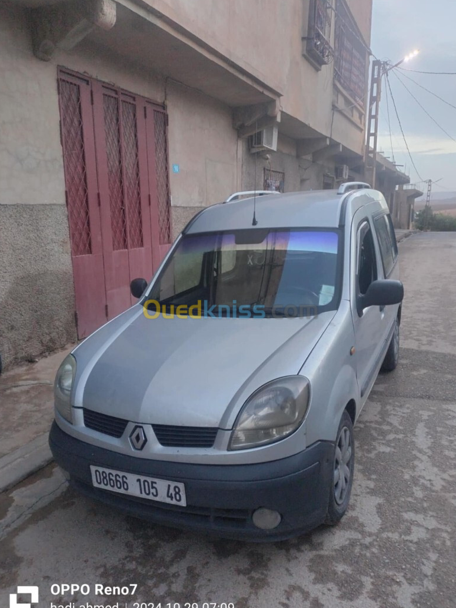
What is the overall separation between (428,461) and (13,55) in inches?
213

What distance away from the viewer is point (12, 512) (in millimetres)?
2808

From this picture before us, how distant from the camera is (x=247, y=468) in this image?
6.74 feet

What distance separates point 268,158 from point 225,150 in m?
1.87

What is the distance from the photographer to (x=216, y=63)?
6.83 m

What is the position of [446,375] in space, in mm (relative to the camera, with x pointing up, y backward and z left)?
(-764, -4837, -2329)

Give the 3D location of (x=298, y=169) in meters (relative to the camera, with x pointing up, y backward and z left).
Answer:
(4.08, -13.92, -2.13)

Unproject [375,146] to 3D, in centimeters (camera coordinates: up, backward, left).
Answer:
(691, -2007, -645)

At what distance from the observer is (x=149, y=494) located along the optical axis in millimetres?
2171

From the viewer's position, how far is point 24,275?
5.01 m

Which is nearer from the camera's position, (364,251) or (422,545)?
(422,545)

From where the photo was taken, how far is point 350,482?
8.83 ft

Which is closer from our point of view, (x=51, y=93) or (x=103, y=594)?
(x=103, y=594)

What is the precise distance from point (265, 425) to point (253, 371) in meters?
0.29

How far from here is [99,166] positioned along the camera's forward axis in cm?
600

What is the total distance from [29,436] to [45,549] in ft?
4.26

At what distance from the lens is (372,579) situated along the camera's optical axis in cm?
217

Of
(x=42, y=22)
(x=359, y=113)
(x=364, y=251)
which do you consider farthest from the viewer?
(x=359, y=113)

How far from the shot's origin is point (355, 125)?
17339 millimetres

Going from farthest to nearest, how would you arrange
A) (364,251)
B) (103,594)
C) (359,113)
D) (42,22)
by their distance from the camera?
(359,113) → (42,22) → (364,251) → (103,594)

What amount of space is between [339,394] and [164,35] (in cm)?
518

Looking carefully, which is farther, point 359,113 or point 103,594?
point 359,113

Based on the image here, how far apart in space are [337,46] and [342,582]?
15.9 m
